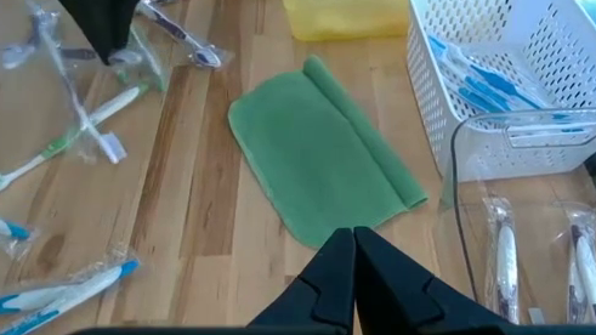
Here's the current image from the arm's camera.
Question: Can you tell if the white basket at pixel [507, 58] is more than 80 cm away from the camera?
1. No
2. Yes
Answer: 1. No

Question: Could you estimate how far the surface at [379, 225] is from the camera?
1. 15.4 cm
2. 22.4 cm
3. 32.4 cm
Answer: 3. 32.4 cm

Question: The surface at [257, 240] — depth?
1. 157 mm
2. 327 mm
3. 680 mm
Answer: 2. 327 mm

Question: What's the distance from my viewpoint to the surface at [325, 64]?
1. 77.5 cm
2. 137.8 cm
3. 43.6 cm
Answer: 3. 43.6 cm

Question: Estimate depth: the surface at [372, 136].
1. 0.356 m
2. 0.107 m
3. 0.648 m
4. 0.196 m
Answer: 1. 0.356 m

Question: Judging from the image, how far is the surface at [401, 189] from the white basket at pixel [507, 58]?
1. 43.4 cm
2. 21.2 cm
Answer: 2. 21.2 cm

